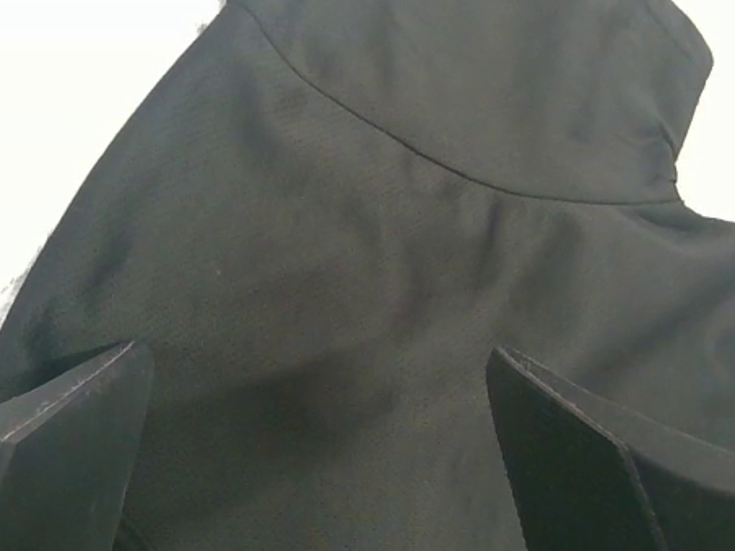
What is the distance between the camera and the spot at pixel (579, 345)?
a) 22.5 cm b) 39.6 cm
a)
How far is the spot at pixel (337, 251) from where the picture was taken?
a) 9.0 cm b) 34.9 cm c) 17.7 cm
c)
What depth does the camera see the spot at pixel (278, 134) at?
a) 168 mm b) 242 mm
a)
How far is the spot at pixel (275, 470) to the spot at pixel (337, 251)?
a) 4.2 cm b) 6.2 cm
b)
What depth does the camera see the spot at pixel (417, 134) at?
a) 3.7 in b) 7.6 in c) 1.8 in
b)
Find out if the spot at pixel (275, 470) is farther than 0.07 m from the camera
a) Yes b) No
a)
